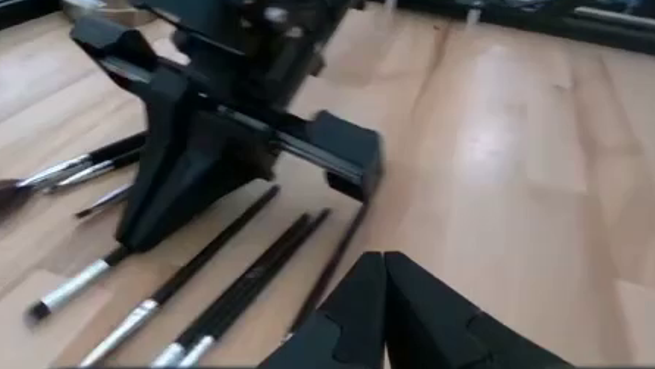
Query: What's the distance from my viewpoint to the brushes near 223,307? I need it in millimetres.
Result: 215 millimetres.
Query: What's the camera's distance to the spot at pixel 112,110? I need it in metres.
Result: Close to 0.349 metres.
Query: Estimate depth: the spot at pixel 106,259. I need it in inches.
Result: It's 9.2 inches away.
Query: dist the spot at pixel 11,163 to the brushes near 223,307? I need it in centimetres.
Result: Around 17.4 centimetres, point to point.
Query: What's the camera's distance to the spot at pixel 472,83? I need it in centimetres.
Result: Its depth is about 44.9 centimetres.
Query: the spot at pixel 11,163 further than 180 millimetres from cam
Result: Yes
